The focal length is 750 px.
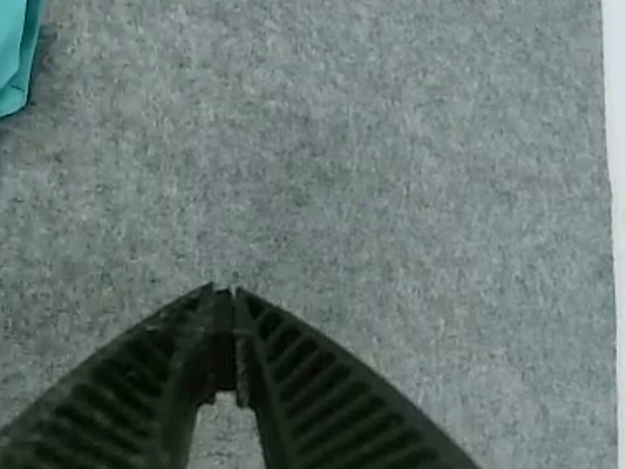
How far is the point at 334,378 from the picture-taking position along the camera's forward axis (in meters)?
0.111

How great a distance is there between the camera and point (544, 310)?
1.597ft

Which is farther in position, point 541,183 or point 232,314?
point 541,183

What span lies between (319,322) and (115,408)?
28.4 cm

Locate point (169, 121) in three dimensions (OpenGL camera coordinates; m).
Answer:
(-0.066, 0.052, -0.343)

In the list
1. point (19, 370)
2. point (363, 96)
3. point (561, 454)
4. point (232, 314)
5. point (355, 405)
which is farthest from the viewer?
point (561, 454)

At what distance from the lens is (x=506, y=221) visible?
47.3 cm

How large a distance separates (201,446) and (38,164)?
0.142 meters

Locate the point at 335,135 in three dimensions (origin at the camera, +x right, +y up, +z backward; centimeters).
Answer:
(1.2, 5.3, -40.0)

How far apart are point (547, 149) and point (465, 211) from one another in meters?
0.093

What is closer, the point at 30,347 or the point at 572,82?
the point at 30,347

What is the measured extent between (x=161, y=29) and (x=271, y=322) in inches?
9.91

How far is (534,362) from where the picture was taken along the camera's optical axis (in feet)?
1.563

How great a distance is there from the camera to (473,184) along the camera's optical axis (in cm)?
45.9

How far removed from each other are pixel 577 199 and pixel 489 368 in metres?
0.142

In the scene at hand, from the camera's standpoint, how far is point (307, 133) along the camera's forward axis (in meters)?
0.389

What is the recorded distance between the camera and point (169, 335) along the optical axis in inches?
4.72

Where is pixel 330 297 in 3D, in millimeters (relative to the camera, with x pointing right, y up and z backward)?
(9, -32, -387)

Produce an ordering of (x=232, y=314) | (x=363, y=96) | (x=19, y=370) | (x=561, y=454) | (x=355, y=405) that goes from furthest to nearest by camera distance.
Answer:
1. (x=561, y=454)
2. (x=363, y=96)
3. (x=19, y=370)
4. (x=232, y=314)
5. (x=355, y=405)

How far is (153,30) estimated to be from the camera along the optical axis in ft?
1.128

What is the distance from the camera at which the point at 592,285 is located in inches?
20.37

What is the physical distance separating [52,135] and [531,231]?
306 millimetres

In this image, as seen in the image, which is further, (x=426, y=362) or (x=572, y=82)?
(x=572, y=82)
